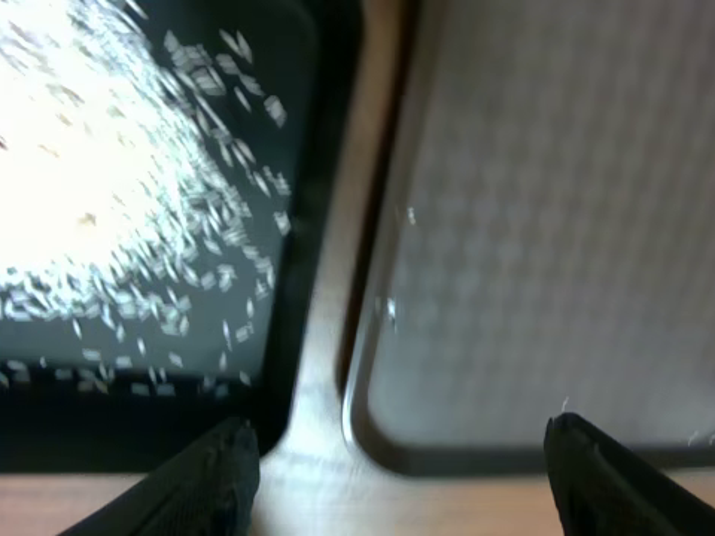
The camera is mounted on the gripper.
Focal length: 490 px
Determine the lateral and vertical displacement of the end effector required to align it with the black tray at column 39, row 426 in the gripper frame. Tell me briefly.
Move the gripper 0.137 metres left and 0.063 metres down.
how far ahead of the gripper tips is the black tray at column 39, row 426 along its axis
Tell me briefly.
The black tray at column 39, row 426 is 0.067 metres ahead.
